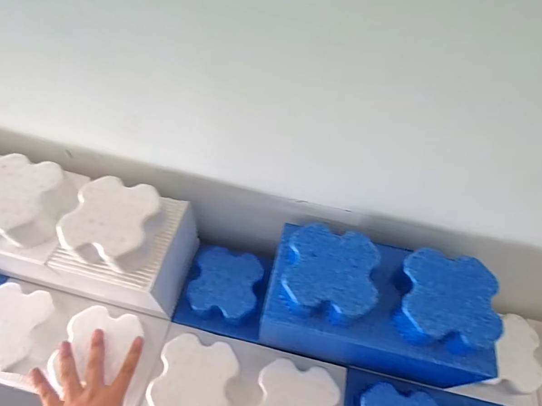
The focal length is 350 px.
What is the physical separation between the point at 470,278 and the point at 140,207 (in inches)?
17.41

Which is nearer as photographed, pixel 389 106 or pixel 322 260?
pixel 322 260

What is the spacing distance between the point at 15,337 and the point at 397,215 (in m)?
0.889

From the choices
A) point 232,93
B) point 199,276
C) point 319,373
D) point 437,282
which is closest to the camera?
point 437,282

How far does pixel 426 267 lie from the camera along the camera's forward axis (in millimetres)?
459

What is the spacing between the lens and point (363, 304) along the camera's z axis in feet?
1.403

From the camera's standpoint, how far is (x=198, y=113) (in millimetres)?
1044

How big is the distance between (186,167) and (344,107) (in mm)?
520

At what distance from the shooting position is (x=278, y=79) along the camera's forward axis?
3.543 feet

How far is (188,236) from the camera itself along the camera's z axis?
0.605m

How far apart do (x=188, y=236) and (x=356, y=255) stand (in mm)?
289

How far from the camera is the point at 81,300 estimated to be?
0.600 meters

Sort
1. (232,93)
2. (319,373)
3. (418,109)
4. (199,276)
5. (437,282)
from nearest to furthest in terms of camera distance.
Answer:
(437,282), (319,373), (199,276), (418,109), (232,93)

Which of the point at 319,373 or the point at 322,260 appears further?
the point at 319,373

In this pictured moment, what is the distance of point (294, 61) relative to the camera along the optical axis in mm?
1080

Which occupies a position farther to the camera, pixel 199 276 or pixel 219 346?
pixel 199 276

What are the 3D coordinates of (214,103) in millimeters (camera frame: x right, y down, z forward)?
(-171, -298, 1066)

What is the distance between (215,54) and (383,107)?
509 mm

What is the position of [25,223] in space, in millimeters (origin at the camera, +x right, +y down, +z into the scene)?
(-322, 26, 464)

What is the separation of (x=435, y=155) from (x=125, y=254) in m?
0.811

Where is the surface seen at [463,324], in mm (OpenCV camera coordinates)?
(228, 144, 419)

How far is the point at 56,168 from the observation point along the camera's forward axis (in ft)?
1.715

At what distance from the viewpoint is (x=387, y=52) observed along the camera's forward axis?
3.300ft
